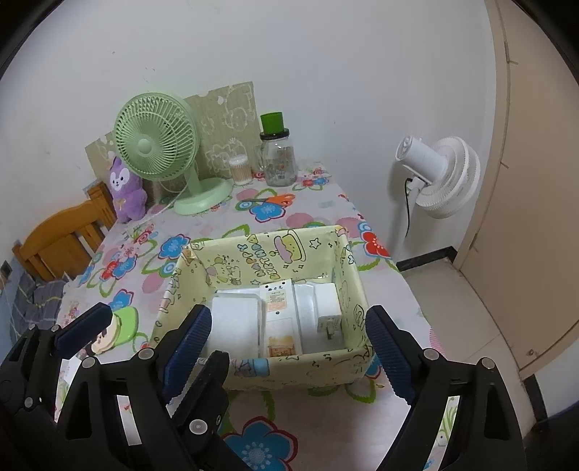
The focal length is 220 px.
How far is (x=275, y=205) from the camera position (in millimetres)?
489

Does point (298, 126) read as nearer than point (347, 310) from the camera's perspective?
No

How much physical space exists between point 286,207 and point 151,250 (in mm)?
319

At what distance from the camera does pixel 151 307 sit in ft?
1.039

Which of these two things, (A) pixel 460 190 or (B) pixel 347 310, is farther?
(A) pixel 460 190

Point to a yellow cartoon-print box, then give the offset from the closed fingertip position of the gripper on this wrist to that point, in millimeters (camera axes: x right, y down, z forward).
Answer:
(253, 373), offset (-26, 56, 17)

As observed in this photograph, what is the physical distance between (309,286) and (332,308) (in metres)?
0.073

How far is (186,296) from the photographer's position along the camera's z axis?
0.766 ft

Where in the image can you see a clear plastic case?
(235, 322)

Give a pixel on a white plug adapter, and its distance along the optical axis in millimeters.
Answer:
[328, 308], 233 millimeters

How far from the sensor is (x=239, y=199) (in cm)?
53.4

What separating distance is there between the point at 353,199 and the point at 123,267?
2.478 ft

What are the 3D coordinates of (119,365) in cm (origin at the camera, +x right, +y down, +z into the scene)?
(-6.5, 4.5, 5.9)

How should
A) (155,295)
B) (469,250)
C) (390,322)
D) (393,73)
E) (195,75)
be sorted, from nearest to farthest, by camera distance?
(390,322), (155,295), (195,75), (393,73), (469,250)

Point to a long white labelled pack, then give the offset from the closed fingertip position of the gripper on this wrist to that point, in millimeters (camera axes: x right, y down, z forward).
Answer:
(280, 312), offset (-9, 38, 125)

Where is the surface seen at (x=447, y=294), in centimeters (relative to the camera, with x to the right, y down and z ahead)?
(91.6, 26.1, 102.0)

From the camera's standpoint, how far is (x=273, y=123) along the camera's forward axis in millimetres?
453

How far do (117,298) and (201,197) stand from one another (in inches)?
12.75

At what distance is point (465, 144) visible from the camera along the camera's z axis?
45.1cm

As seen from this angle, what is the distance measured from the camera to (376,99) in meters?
0.552

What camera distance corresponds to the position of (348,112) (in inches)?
22.75
